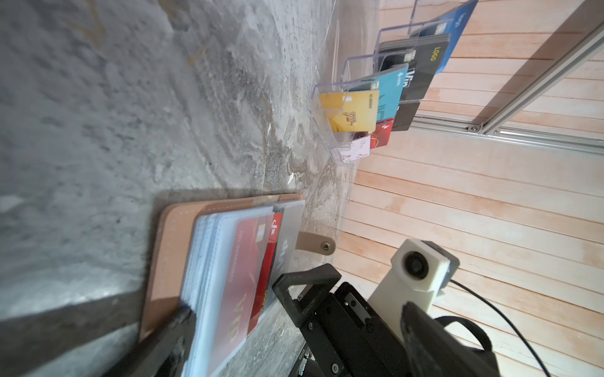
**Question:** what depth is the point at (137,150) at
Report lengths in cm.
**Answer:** about 6.8 cm

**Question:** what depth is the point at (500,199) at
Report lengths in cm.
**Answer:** about 71.4 cm

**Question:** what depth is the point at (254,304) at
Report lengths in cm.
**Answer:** about 15.3 cm

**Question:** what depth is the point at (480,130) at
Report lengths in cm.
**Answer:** about 71.1 cm

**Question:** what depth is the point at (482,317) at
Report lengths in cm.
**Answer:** about 69.5 cm

